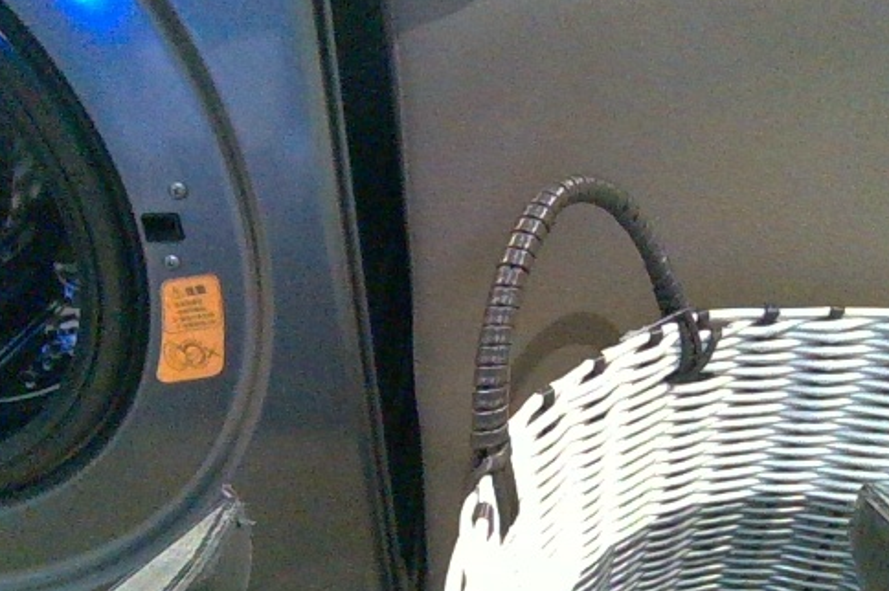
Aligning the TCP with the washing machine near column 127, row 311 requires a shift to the left.
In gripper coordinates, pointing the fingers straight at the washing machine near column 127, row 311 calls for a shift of 0.195 m left and 0.110 m down.
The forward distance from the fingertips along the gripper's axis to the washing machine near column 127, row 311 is 0.273 m.
